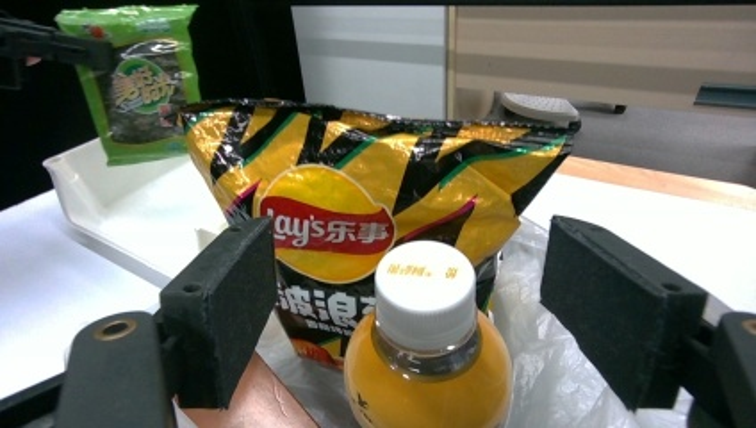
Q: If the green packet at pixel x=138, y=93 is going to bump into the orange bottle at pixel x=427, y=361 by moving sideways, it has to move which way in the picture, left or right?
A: Right.
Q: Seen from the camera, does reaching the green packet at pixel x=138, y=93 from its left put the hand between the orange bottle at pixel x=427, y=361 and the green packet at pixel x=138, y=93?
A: No.
